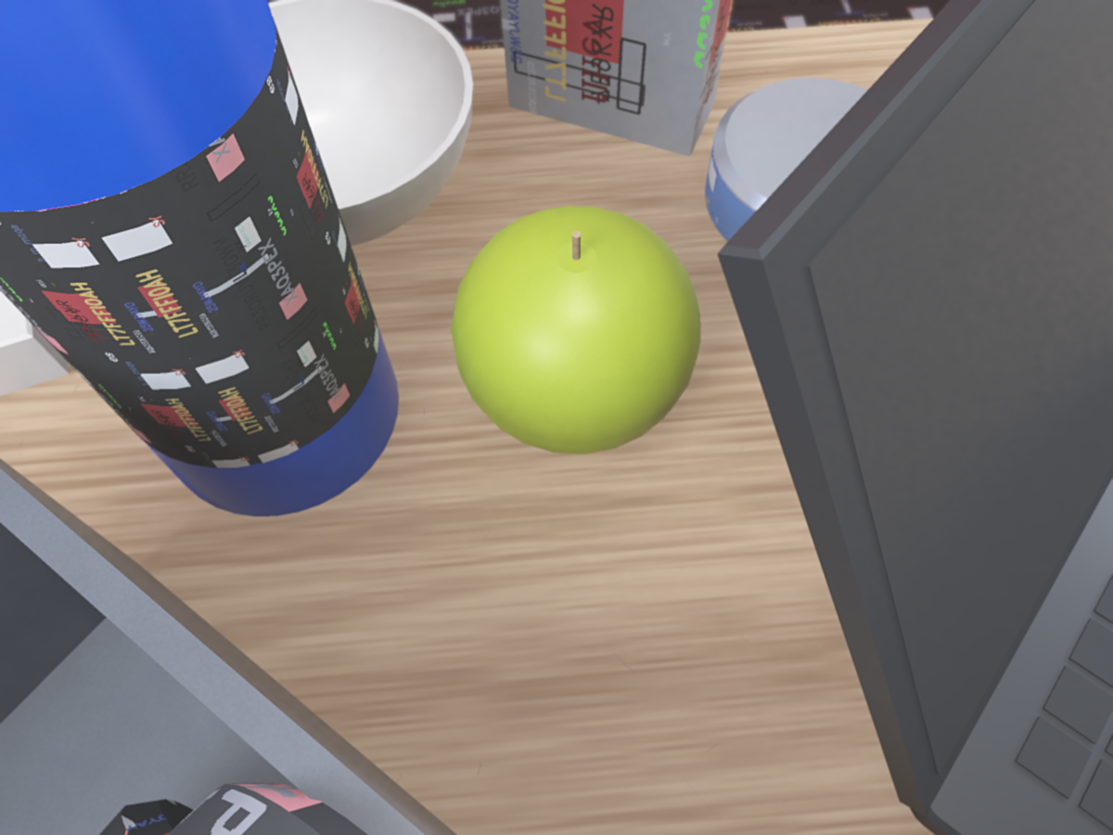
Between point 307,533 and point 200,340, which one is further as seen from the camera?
point 307,533

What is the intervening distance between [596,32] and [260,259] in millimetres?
206

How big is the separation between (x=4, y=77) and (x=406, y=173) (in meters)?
0.241

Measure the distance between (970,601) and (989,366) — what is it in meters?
0.068

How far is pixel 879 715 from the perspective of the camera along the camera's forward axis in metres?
0.212

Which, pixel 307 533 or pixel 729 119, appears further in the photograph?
pixel 729 119

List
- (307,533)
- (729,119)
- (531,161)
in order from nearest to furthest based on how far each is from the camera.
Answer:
1. (307,533)
2. (729,119)
3. (531,161)

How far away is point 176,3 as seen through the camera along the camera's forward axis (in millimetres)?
153

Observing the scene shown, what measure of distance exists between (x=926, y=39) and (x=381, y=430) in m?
0.216

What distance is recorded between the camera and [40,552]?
17.0 cm

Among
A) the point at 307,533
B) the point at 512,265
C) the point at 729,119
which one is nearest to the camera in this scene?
the point at 512,265

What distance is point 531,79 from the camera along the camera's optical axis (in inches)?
15.05

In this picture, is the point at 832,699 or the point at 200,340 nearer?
the point at 200,340

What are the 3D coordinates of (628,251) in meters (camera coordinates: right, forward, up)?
(0.022, 0.262, 0.051)

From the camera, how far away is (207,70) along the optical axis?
16.6 cm

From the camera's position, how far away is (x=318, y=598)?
0.288 m

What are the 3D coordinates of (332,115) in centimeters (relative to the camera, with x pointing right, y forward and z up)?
(-10.2, 39.0, 13.8)

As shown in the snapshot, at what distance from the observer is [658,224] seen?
0.366 metres

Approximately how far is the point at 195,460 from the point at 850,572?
19.6 centimetres

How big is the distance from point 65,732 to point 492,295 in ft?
0.622

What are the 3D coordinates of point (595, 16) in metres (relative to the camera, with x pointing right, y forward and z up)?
(0.016, 0.342, 0.161)

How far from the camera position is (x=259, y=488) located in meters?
0.282

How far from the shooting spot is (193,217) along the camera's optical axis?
183 millimetres
